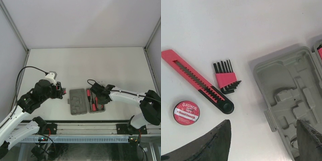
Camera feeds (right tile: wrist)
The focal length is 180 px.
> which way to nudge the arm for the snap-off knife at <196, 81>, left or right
left
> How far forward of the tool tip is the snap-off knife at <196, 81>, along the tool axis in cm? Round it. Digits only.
15
